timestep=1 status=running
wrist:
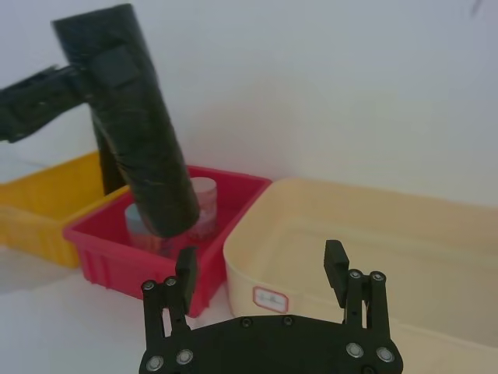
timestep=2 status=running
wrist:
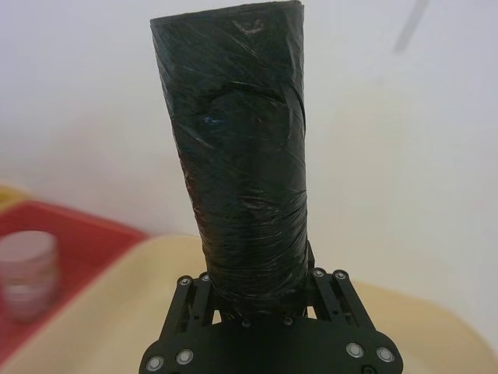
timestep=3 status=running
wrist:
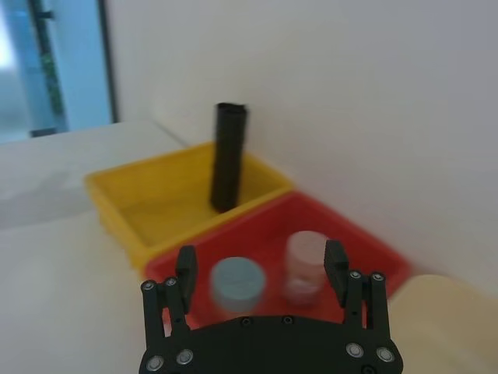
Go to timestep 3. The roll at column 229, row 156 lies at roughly 42.3 centimetres from the camera.
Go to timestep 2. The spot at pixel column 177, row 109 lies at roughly 9.2 centimetres from the camera.
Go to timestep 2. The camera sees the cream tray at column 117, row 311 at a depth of 29.9 centimetres.
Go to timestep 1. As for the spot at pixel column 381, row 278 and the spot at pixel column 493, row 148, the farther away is the spot at pixel column 493, row 148.
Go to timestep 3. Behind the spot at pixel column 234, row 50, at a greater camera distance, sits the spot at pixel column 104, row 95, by 56.9 centimetres.
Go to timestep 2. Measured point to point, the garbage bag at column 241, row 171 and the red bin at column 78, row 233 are 34.8 centimetres apart.
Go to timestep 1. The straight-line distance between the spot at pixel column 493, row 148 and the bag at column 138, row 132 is 40.8 centimetres.
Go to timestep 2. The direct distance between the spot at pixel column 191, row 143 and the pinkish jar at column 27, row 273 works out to 27.9 centimetres.
